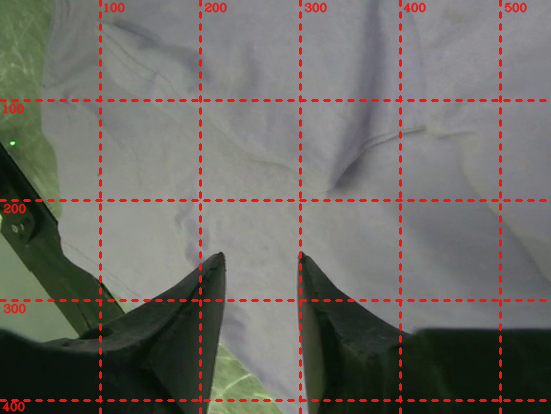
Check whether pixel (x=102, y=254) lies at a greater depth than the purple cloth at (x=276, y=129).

Yes

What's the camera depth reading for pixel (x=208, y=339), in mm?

116 mm

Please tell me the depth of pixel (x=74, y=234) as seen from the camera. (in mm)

394 mm

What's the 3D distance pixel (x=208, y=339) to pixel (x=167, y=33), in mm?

193 mm

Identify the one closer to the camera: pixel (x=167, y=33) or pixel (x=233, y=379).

Pixel (x=167, y=33)

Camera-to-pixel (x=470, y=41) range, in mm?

153 mm

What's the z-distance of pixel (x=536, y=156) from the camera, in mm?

155 mm

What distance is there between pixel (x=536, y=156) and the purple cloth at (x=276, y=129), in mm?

113 mm

